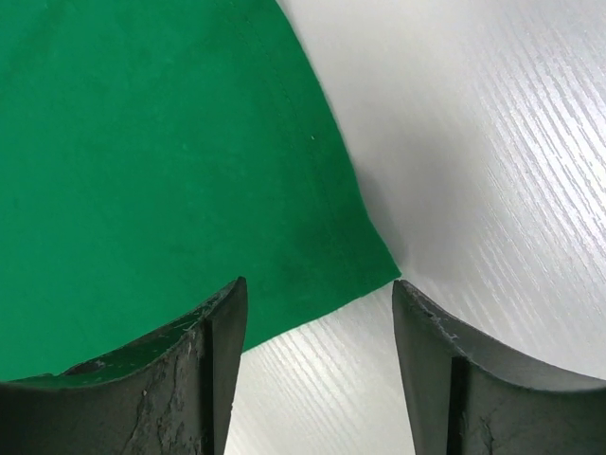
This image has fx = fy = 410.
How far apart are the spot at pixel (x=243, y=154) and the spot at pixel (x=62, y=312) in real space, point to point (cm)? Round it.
15
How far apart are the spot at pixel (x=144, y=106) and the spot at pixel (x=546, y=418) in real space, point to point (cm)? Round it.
19
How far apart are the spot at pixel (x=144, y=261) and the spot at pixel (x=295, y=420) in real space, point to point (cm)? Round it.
11
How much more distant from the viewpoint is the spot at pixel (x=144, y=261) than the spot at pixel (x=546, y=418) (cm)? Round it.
16
